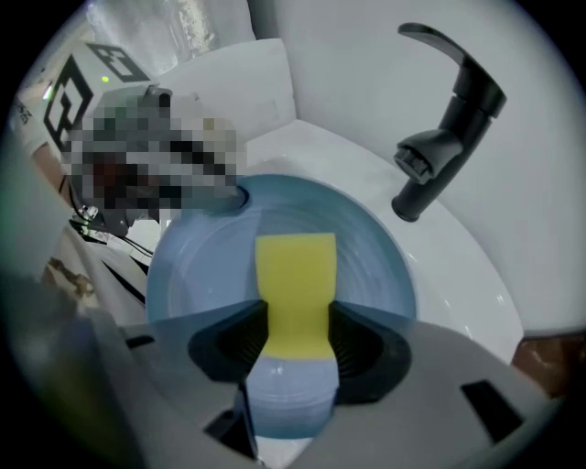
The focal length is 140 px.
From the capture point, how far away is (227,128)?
267 millimetres

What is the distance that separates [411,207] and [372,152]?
15.8 cm

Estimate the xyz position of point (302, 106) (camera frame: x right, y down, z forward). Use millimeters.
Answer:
(16, -342, 296)

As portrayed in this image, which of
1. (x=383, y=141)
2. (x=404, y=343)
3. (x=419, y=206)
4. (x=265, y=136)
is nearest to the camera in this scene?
(x=404, y=343)

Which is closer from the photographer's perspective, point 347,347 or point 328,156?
point 347,347

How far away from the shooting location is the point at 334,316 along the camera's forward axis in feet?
0.27

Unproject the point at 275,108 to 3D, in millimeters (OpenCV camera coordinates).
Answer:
(-55, -317, 279)

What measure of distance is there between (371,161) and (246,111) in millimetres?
307

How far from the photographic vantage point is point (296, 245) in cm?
9.8

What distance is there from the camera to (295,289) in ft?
0.31

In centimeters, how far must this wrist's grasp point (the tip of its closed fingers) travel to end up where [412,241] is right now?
17.8

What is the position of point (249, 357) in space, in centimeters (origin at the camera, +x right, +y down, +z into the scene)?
(-2.8, 7.4, 6.3)

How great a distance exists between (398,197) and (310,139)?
240mm

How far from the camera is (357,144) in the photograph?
255mm

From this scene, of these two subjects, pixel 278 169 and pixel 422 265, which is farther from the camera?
pixel 278 169

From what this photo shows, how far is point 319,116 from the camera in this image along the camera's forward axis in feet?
0.94

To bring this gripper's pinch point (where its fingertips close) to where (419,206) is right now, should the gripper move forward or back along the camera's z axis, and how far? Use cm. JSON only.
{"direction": "forward", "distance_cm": 3.2}

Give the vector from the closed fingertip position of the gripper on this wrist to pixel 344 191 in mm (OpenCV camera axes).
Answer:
(85, -121, 108)

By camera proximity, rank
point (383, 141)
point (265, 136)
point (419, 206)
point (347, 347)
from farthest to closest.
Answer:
point (265, 136) > point (383, 141) > point (419, 206) > point (347, 347)

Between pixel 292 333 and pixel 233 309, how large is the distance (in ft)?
0.17

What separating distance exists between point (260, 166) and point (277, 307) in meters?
0.28

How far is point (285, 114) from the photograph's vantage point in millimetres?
300

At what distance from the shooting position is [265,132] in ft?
1.04

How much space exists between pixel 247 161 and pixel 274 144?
0.267ft

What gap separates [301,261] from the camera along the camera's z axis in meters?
0.10

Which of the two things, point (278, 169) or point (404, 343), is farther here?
point (278, 169)

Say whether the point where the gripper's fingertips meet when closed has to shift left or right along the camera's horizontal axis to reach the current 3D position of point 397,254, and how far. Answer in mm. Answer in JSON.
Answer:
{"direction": "right", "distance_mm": 139}
